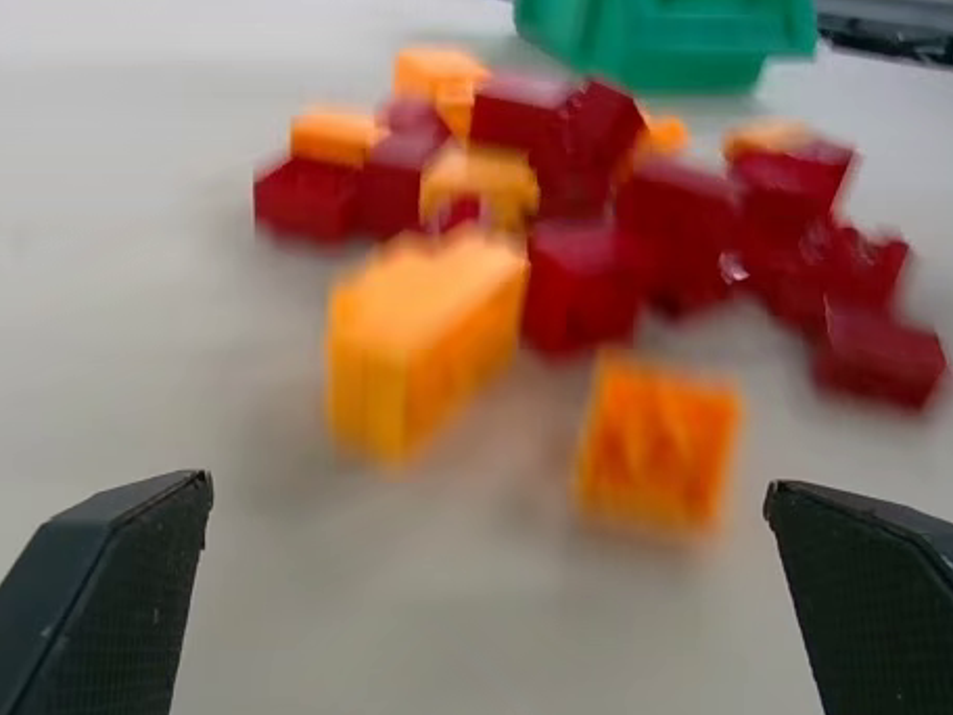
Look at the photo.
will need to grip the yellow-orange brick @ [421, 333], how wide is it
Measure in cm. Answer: 4.0cm.
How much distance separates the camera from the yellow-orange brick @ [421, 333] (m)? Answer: 0.170m.
